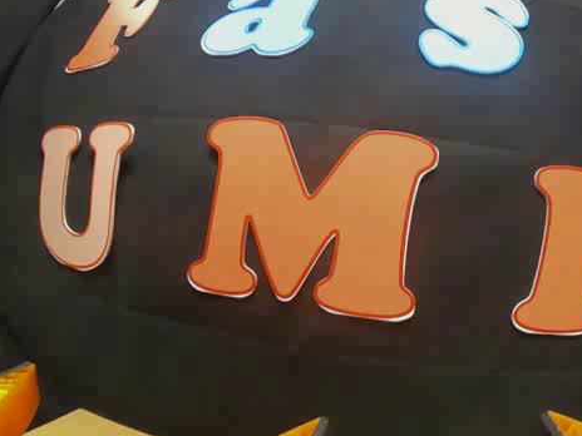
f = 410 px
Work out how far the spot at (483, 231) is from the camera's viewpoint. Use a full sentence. The estimated depth of the spot at (483, 231) from the camera is 539 mm.
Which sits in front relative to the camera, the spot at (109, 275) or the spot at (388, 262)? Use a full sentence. Between the spot at (109, 275) and the spot at (388, 262), the lens is nearest to the spot at (388, 262).
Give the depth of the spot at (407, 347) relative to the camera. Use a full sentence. The spot at (407, 347) has a depth from the camera of 562 mm.
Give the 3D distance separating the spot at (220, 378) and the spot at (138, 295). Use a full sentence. A straight line from the spot at (220, 378) to the spot at (138, 295) would be 219 mm long.
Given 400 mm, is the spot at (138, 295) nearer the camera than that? No
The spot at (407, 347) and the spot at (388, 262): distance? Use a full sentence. The spot at (407, 347) and the spot at (388, 262) are 154 mm apart.
